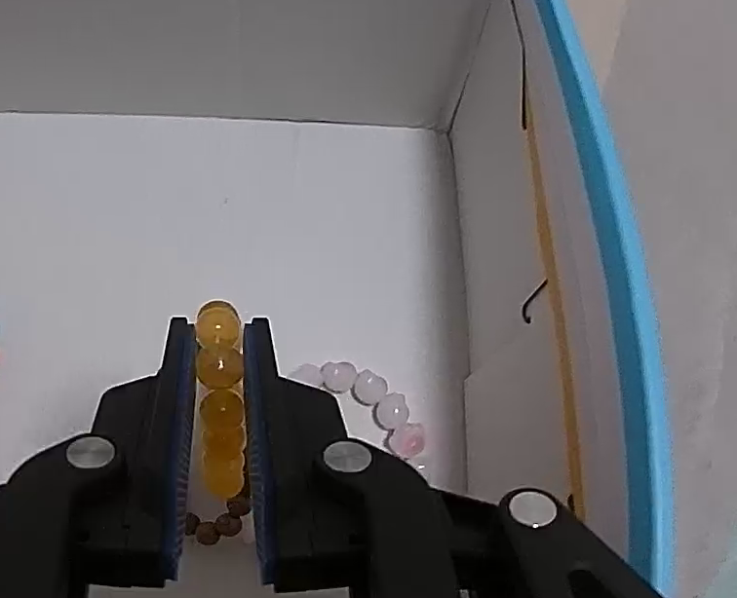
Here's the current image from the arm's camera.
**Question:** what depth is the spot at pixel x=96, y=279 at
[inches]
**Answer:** 8.6 inches

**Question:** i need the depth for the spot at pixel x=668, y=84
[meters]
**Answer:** 0.304 meters

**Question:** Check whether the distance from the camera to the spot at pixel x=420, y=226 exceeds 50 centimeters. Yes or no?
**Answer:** no

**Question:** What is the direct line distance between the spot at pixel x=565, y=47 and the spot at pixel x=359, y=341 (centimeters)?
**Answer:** 12.8 centimeters

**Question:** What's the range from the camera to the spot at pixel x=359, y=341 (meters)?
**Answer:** 0.225 meters

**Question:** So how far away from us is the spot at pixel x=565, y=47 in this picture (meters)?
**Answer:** 0.139 meters

